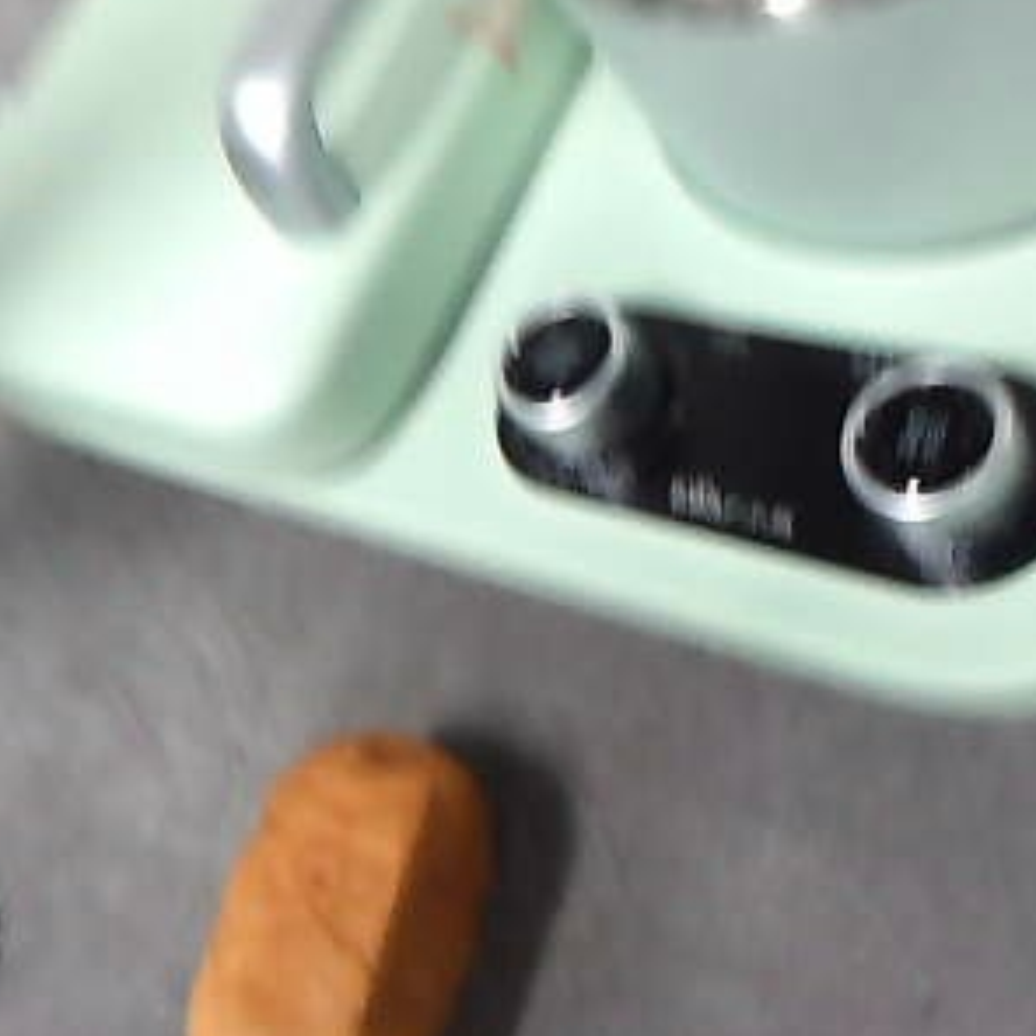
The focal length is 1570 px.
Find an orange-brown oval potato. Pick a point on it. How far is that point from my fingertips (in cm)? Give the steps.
Where the fingertips would meet: pixel (541, 895), depth ≈ 12.3 cm
Orange-brown oval potato: pixel (341, 950), depth ≈ 34.0 cm
Ahead = object depth - fingertip depth = 34.0 - 12.3 = 21.7 cm
Right of the fingertips ≈ -4.1 cm
Down from the fingertips ≈ 6.4 cm
Total distance = sqrt(ahead^2 + right^2 + down^2) = sqrt(21.7^2 + (-4.1)^2 + 6.4^2) = 23.0 cm
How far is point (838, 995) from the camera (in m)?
0.333
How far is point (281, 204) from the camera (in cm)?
36.5
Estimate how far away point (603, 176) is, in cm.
38.5
